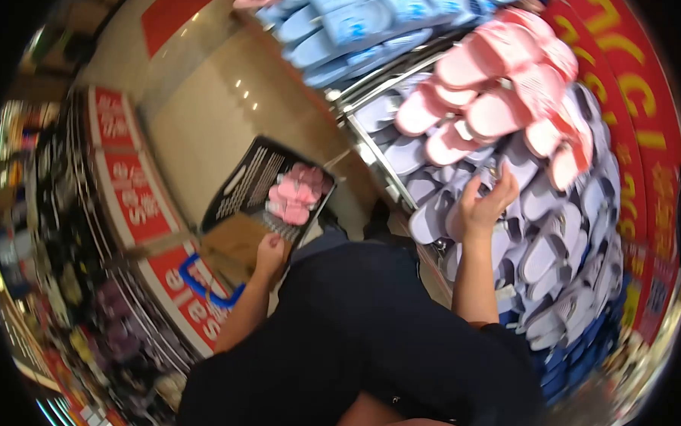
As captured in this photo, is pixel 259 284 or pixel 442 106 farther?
pixel 259 284

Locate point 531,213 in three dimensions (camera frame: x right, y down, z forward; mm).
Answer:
(465, -2, 427)

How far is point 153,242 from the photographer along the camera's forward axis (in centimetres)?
103.5

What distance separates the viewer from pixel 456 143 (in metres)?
0.437

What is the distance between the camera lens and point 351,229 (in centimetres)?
135.3

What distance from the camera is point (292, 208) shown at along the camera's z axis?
4.131 ft

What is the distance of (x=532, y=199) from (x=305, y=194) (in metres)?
0.996

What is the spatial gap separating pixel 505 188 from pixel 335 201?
3.959ft

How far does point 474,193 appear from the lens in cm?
35.5

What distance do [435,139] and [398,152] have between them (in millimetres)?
100

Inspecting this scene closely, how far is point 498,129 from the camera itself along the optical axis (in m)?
0.344

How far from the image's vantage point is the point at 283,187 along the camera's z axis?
1.220 meters

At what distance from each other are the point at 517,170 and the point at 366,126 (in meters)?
0.362

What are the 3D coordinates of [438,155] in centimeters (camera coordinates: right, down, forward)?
(20.5, -12.1, 45.0)

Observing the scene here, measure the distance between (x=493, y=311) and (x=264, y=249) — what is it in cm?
53.4

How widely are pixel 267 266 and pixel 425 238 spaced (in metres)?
0.369

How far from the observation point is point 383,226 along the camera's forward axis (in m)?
1.247

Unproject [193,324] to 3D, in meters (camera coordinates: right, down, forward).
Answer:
(-0.791, 0.596, 0.968)

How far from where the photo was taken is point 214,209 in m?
0.823
